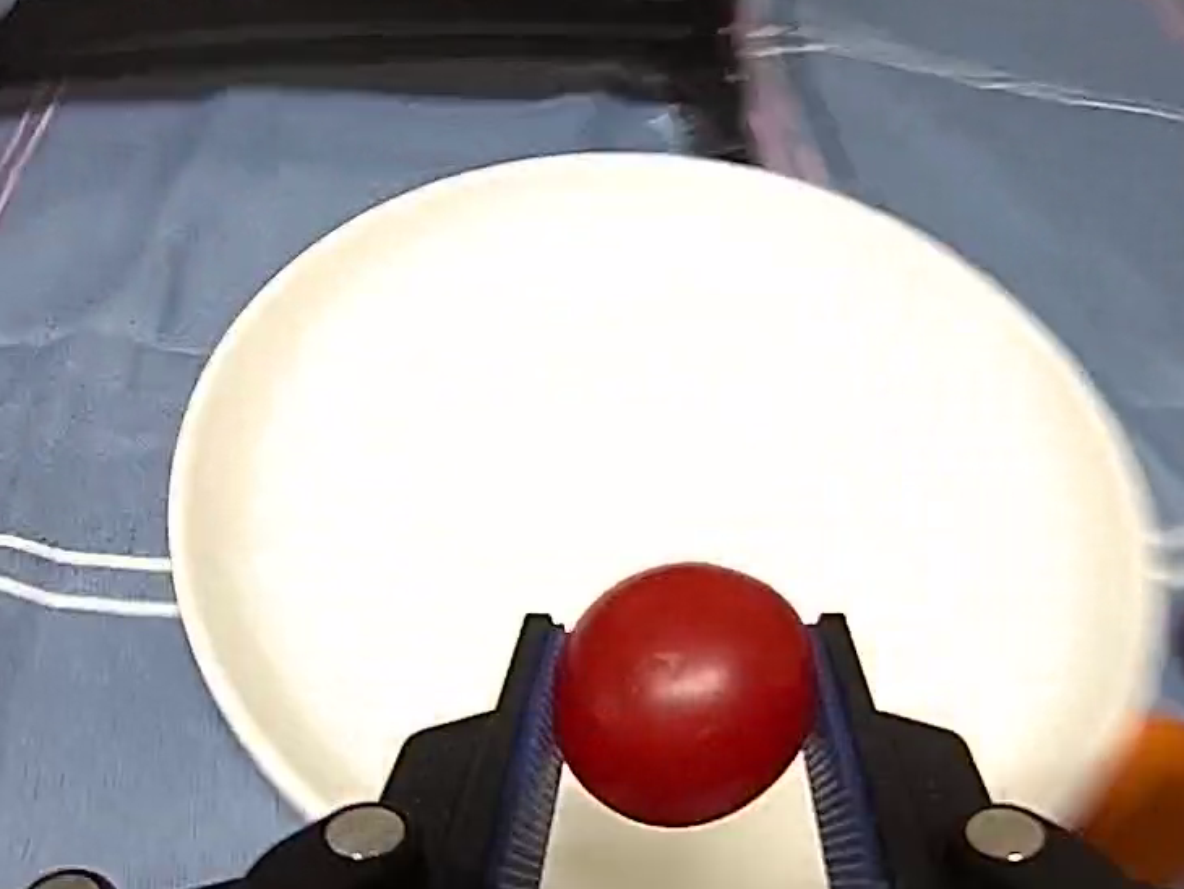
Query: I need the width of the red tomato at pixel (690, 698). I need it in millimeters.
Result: 29 millimeters
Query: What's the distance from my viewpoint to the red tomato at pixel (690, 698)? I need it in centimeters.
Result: 10.0 centimeters
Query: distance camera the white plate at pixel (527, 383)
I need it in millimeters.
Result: 294 millimeters
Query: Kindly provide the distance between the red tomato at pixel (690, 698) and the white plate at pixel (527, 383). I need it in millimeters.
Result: 202 millimeters
